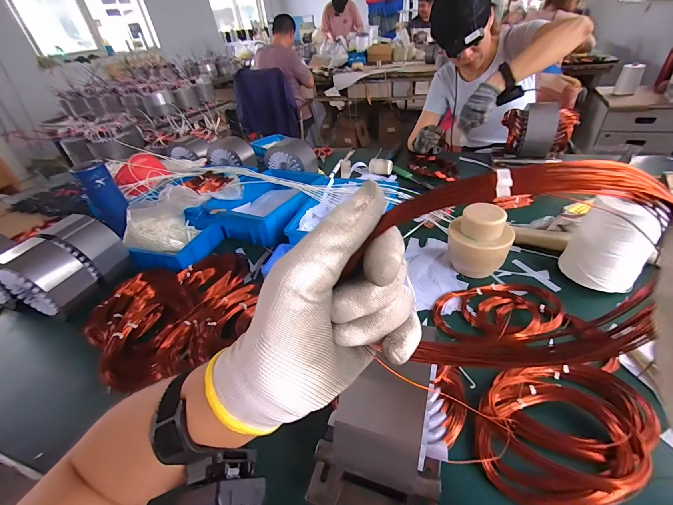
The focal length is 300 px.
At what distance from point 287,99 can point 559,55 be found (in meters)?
2.177

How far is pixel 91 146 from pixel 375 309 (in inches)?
59.47

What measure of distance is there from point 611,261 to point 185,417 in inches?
25.69

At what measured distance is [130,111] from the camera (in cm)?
175.2

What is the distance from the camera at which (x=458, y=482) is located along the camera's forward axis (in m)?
0.372

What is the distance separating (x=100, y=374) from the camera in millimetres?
481

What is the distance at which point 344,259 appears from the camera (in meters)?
0.139

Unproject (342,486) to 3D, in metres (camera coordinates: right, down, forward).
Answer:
(0.006, 0.256, 0.334)

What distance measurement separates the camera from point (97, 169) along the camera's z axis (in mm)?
668

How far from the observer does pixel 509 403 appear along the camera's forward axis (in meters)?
0.386

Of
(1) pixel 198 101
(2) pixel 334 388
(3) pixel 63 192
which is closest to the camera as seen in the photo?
(2) pixel 334 388

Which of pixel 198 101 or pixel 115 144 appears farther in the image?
pixel 198 101

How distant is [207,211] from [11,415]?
19.14 inches

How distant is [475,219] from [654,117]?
93.57 inches

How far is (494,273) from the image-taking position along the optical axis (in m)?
0.606

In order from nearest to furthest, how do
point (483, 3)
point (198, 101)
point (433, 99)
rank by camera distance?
point (483, 3)
point (433, 99)
point (198, 101)

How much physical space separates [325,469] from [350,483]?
32 mm

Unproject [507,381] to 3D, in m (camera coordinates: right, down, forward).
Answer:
(0.226, 0.171, 0.402)

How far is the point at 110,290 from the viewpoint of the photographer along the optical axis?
632 mm

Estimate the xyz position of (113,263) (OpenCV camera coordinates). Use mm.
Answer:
(-470, 22, 641)

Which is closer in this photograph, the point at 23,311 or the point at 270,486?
the point at 270,486

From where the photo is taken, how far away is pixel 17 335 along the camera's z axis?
1.935 ft

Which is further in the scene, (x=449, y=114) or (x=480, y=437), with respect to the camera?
(x=449, y=114)
